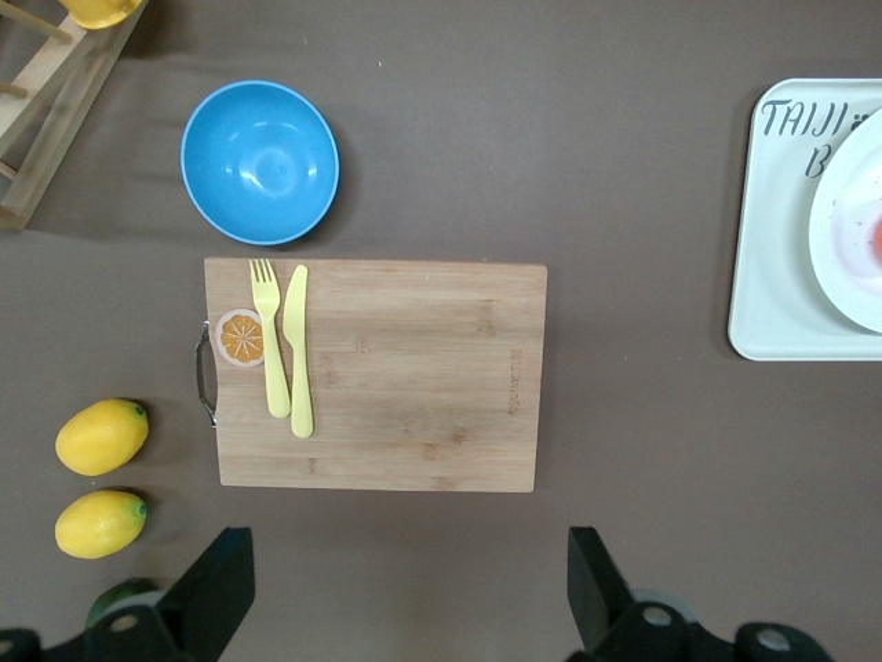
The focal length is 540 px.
1. To get my fingers lined up with the orange at (240, 331), which way and how far do I move sideways?
0.190m to the left
2. Seen from my wrist camera, is the orange at (240, 331) above or below my line, and how far?
0.036m up
3. Give me the range from the camera to the orange at (240, 331).
0.519m
